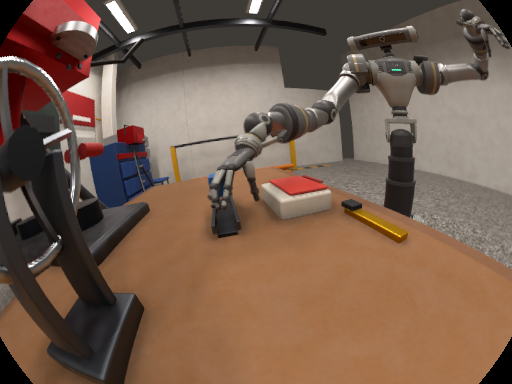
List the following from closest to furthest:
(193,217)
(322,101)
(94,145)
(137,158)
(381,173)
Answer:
(94,145) < (193,217) < (322,101) < (137,158) < (381,173)

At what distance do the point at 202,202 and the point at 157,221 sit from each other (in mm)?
173

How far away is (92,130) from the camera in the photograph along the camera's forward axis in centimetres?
342.7

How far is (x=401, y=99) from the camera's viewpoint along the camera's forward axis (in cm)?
50.8

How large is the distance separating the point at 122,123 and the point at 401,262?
7708 millimetres

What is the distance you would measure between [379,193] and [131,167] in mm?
4646

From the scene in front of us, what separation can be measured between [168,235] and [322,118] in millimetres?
558

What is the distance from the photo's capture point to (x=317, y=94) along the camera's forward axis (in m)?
6.36

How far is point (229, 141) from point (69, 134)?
6331mm

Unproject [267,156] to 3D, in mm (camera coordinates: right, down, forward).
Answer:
(432, -1334, 6564)

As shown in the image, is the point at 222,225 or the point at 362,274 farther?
the point at 222,225

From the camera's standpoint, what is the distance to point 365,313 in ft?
0.41

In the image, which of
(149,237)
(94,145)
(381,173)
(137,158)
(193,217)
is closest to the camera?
(94,145)

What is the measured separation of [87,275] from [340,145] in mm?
8306

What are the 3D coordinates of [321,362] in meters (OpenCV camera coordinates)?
(0.053, 0.138, 0.089)

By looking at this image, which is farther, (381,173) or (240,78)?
(240,78)

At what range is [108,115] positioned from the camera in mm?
3476

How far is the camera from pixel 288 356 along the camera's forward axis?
0.332 ft

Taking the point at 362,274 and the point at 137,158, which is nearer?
the point at 362,274

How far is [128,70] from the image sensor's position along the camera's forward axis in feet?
14.92

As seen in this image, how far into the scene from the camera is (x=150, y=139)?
18.054 feet

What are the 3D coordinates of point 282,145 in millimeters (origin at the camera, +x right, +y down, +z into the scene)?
(1015, -1780, 6580)

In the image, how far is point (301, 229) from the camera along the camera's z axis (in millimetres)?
323
